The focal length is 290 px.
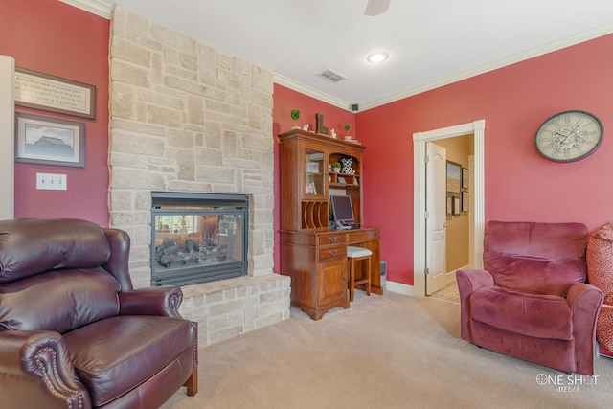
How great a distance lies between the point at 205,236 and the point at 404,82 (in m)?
2.97

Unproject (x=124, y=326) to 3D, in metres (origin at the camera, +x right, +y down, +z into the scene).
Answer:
(-0.97, 0.65, 1.52)

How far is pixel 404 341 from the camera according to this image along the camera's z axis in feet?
8.03

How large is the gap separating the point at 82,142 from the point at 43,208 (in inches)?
21.1

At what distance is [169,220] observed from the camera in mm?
2586

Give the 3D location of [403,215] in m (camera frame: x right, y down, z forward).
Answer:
(1.31, 0.15, 3.84)

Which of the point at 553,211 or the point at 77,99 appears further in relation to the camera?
the point at 553,211

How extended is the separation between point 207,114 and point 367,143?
7.88ft

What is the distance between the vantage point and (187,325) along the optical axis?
1633mm

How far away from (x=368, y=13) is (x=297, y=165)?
5.81 ft

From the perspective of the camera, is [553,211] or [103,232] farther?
[553,211]

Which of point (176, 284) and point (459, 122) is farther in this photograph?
point (459, 122)

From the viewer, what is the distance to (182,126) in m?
2.56

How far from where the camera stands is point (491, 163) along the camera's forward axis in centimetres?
305

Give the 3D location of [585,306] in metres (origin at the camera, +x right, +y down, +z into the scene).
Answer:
(1.79, 0.66, 1.83)

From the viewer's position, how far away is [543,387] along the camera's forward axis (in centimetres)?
181

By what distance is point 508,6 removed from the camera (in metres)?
2.17

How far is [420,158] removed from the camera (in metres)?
3.65

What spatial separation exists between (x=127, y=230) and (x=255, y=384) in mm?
1503

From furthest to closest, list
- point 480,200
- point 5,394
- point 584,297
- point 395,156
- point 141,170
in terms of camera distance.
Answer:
point 395,156, point 480,200, point 141,170, point 584,297, point 5,394

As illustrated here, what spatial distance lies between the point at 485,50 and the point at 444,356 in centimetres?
286

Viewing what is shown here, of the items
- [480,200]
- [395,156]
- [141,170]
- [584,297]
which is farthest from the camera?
[395,156]

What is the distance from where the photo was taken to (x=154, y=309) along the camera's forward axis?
1.75 m
